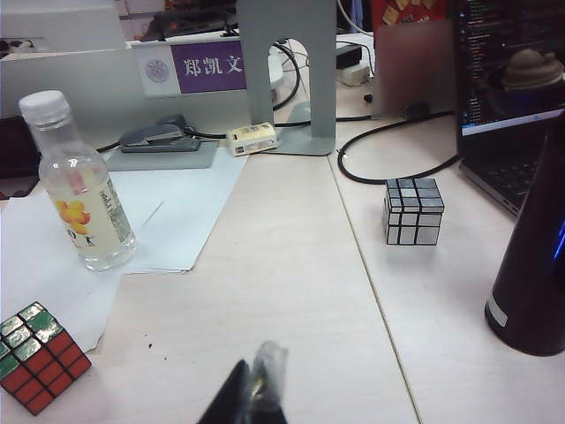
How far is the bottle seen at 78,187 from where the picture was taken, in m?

approximately 0.414 m

